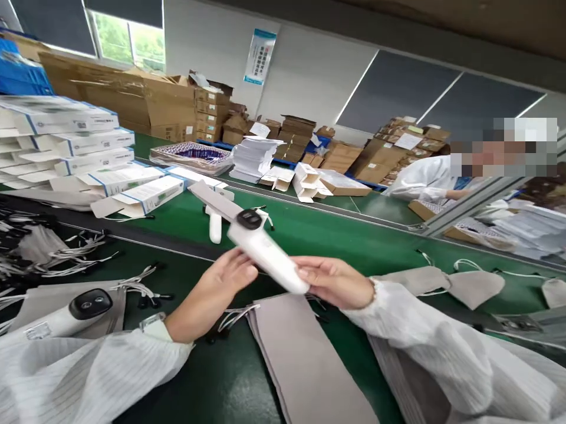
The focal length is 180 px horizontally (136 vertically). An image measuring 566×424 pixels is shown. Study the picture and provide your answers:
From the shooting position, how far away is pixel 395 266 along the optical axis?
19.35 inches

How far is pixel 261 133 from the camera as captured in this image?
2.678 meters

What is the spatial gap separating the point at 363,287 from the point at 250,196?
1.423ft

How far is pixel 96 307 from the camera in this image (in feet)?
0.546

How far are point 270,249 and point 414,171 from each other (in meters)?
1.054

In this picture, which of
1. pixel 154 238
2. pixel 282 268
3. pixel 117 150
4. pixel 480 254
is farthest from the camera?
pixel 480 254

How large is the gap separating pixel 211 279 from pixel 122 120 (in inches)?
44.46

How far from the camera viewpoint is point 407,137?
2.793 m

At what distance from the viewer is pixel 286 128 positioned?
290.8cm

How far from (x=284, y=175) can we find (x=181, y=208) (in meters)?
0.394

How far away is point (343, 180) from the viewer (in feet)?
2.806

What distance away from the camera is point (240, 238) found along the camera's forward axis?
206 millimetres

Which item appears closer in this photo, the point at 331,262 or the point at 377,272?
the point at 331,262

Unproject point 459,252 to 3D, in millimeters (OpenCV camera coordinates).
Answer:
(558, 173, 665)

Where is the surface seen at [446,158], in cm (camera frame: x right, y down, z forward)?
(74.0, -32.3, 95.5)

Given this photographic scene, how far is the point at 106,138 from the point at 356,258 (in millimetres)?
696

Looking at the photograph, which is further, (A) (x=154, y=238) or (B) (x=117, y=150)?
(B) (x=117, y=150)

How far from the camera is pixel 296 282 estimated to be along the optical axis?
224mm

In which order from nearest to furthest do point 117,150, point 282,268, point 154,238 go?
point 282,268 → point 154,238 → point 117,150

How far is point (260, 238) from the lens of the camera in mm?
214

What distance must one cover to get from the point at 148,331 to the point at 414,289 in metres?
0.431

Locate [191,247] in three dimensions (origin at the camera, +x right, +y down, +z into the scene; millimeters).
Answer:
(-167, 86, 310)

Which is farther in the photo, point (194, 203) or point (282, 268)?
point (194, 203)
